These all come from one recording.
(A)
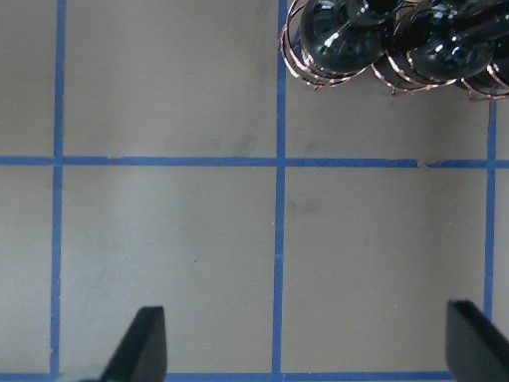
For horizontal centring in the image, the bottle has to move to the left.
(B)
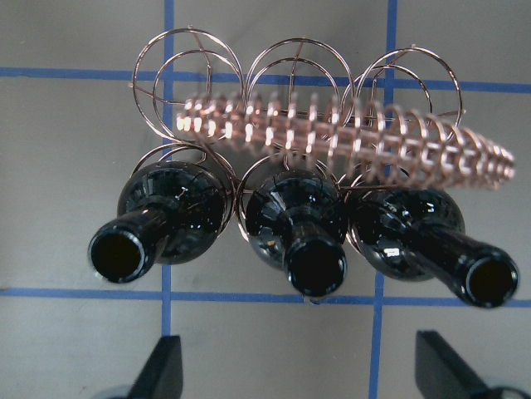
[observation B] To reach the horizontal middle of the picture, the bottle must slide right.
